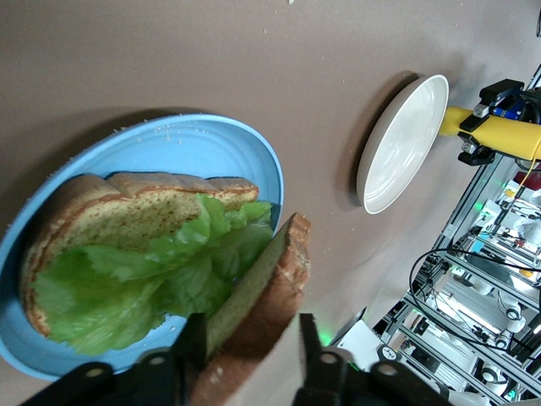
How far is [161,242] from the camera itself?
188mm

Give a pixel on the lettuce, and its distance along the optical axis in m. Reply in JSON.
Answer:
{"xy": [161, 279], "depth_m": 0.193}

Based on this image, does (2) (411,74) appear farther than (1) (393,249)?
No

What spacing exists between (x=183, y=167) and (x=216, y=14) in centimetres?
9.1

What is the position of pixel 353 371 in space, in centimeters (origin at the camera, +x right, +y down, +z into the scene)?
(2.9, 5.8, 11.5)

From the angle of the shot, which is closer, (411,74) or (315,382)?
(315,382)

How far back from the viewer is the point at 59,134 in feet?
0.510

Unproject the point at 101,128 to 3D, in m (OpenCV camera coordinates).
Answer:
(-0.089, -0.040, 0.168)

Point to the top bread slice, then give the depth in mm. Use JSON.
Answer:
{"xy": [258, 292], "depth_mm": 136}

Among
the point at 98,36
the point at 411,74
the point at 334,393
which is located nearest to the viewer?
the point at 334,393

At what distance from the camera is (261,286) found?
137mm

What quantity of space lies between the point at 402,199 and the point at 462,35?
0.292 meters

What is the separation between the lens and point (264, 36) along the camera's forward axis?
0.214 metres

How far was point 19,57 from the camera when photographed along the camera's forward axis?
0.433 feet

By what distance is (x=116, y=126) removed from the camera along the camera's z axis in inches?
6.80

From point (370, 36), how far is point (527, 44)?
71.0 cm

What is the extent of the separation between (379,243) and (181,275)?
0.557 metres

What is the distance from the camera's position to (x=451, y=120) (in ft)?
1.656

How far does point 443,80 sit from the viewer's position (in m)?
0.412
